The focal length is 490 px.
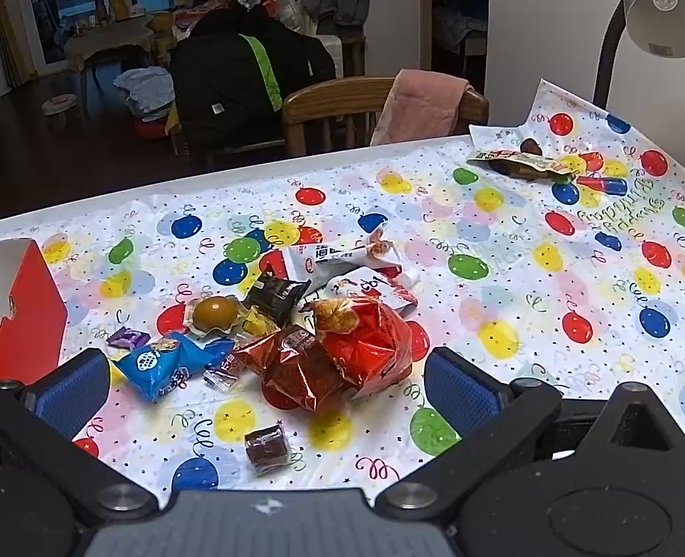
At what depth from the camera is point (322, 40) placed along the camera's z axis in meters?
1.945

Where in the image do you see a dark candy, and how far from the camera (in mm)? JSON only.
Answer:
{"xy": [267, 448], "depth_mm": 353}

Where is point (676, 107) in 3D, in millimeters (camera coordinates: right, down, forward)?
(620, -282, 695)

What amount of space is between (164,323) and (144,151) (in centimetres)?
222.8

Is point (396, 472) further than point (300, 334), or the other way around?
point (300, 334)

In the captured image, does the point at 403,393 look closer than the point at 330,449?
No

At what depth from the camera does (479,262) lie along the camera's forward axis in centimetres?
55.9

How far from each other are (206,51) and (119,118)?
52.98 inches

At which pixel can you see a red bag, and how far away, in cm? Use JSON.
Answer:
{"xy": [365, 343], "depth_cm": 36.6}

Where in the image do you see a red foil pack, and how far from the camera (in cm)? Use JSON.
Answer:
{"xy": [296, 372], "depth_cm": 38.2}

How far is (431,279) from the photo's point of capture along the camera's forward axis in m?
0.537

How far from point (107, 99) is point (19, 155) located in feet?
2.827

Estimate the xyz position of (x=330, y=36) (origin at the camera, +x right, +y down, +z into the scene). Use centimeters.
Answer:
(-2.9, -104.9, 195.7)

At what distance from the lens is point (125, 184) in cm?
216.1

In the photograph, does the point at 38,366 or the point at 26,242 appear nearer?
the point at 38,366

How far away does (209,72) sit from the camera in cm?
180.3

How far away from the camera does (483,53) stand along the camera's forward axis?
322.8 centimetres

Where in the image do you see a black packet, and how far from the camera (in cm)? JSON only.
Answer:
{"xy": [280, 294], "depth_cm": 48.0}

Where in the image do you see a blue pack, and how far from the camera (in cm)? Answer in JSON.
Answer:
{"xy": [162, 362], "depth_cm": 40.5}

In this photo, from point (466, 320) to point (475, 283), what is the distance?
0.061 m

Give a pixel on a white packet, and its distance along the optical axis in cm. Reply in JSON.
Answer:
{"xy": [339, 258], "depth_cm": 51.2}

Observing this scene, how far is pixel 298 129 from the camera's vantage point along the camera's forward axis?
993 millimetres

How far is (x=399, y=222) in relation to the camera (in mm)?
620
